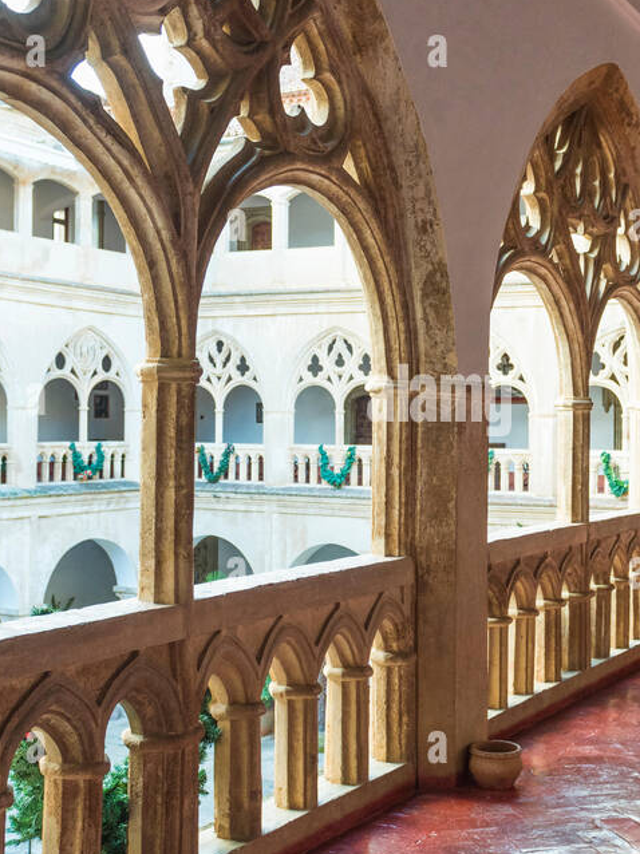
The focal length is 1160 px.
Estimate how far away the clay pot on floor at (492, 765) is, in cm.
485.9
